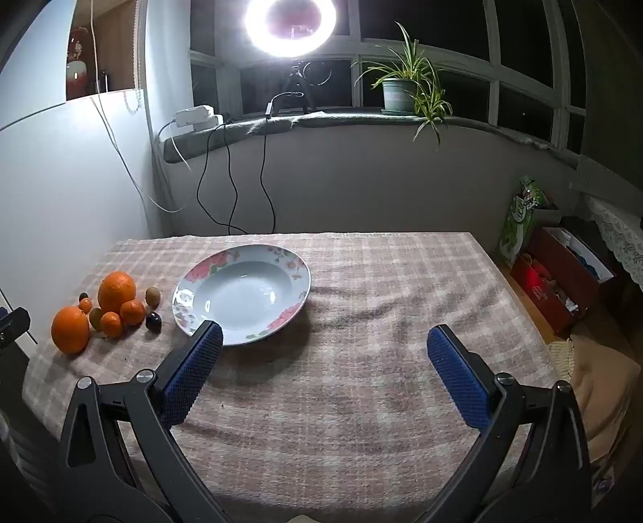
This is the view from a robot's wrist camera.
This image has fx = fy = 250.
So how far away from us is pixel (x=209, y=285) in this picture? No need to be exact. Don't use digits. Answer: three hundred fourteen millimetres
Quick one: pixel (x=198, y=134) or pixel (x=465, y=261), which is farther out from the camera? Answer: pixel (x=198, y=134)
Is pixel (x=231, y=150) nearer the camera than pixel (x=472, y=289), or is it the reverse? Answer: pixel (x=472, y=289)
